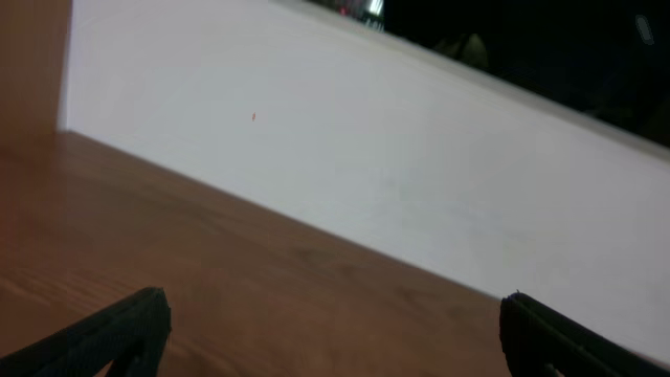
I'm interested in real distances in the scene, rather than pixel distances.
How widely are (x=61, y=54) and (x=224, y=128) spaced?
0.303 m

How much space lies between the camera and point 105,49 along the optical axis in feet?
1.952

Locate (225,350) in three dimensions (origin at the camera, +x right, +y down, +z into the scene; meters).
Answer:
(-0.128, 0.185, 0.387)

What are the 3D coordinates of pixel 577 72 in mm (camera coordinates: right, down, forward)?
(435, -211, 611)

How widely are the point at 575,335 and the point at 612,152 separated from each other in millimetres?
657

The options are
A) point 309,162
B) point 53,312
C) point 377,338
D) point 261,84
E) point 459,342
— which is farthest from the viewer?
point 309,162

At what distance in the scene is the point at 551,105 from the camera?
0.576m

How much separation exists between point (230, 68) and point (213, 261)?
324mm

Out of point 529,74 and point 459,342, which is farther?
point 529,74

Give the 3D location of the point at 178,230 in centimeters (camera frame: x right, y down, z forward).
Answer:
(-24.9, 6.6, 53.1)

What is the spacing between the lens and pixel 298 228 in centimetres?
66.0

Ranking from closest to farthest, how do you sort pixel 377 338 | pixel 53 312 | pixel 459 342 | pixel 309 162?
pixel 53 312
pixel 377 338
pixel 459 342
pixel 309 162

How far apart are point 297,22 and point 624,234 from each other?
0.694 meters

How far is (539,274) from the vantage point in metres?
0.673

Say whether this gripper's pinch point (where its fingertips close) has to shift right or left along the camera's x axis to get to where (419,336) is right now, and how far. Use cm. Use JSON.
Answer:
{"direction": "right", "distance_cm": 12.6}

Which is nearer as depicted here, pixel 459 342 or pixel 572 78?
pixel 459 342

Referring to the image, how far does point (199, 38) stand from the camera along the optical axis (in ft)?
1.867

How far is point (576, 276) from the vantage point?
66.6 centimetres

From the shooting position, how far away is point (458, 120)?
22.63 inches

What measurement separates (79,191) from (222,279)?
0.275m

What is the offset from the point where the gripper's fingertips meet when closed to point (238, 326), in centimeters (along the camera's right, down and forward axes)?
(-12.2, 13.6, 32.5)

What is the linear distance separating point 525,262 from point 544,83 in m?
0.342

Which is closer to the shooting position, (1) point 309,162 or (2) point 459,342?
(2) point 459,342

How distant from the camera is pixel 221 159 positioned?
0.650 meters

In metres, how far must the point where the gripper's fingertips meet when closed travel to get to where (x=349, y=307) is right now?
0.451

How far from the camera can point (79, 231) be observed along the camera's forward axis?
457 mm

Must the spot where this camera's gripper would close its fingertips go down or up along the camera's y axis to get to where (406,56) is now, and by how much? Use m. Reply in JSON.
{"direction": "up", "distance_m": 0.248}
